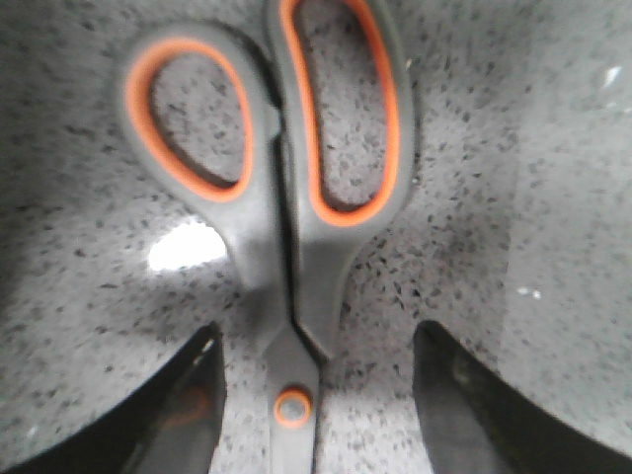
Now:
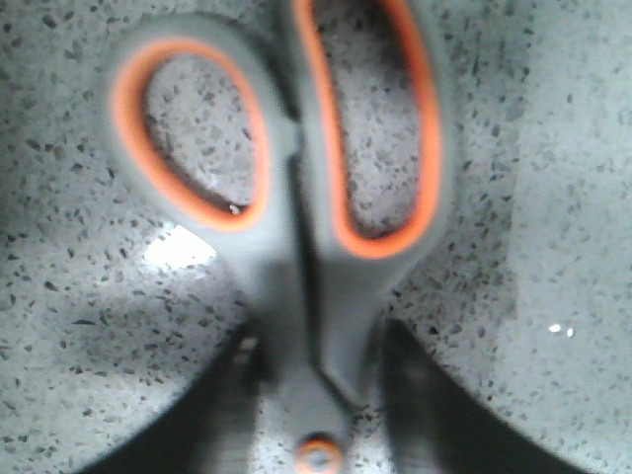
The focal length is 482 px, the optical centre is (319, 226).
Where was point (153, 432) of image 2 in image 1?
on the gripper
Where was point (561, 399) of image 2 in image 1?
[530, 356]
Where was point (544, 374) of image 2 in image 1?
[515, 333]
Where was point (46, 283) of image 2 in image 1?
[77, 251]
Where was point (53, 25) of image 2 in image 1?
[91, 27]
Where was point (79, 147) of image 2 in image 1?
[109, 131]
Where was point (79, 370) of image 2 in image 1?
[103, 330]
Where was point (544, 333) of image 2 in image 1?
[514, 295]
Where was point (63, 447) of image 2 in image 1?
[87, 401]
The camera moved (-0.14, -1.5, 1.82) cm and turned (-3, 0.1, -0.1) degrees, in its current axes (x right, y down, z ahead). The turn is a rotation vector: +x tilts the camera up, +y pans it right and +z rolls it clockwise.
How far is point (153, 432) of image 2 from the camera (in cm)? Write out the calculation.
Match in image 1: it moves with the camera, so can't triangulate
Depth ≈ 7.2 cm
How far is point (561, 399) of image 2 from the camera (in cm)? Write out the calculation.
Match in image 1: (530, 356)
Lens distortion: small
Without the rotation = (530, 356) rotated by (3, -0.1, 0.1) degrees = (526, 330)
Shift in y = 330 − 399 = -69 px
Pixels from centre = 330 − 226 = 104 px
Depth = (focal length × move down − pixels from centre × move ahead) / shift = (482 × (-1.5) − 104 × 1.82) / (-69) = (-723 − 189.28) / (-69) = -912.28 / (-69) = 13.2 cm
